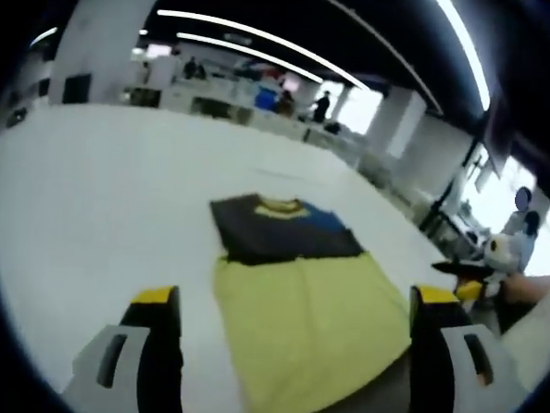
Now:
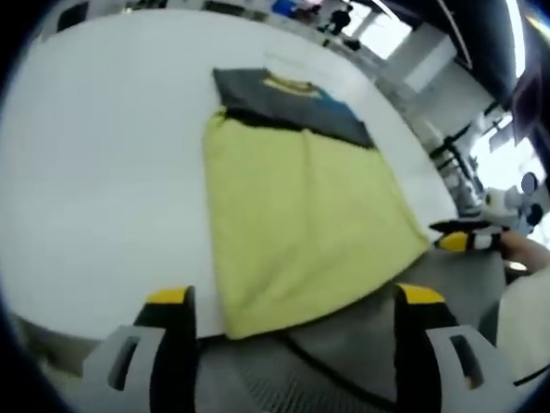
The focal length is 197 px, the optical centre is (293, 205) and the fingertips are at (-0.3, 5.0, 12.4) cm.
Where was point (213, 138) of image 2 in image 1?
[221, 283]
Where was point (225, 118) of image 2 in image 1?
[228, 261]
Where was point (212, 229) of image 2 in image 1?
[234, 362]
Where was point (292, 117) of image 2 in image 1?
[285, 247]
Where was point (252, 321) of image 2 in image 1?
out of view
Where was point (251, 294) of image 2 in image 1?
[271, 396]
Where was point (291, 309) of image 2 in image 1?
[303, 404]
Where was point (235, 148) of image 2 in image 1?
[241, 292]
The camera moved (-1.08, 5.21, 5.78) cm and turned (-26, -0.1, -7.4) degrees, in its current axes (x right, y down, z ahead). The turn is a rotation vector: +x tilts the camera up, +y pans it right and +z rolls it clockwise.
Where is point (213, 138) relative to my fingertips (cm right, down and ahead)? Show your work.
In image 1: (221, 283)
Lens distortion: too large to triangulate
Depth by eye: about 19.7 cm
Right of the camera: about -8.9 cm
Down from the camera: about -7.5 cm
Offset = (right, down, depth) - fingertips = (-8.9, -7.5, 19.7) - (-0.3, 5.0, 12.4) = (-8.6, -12.5, 7.3) cm
Would closing now pinch that exact spot? no
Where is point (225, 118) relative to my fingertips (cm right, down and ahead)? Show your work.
In image 1: (228, 261)
Lens distortion: too large to triangulate
Depth by eye: about 21.8 cm
Right of the camera: about -8.5 cm
Down from the camera: about -10.9 cm
Offset = (right, down, depth) - fingertips = (-8.5, -10.9, 21.8) - (-0.3, 5.0, 12.4) = (-8.2, -15.9, 9.4) cm
Would closing now pinch that exact spot? no
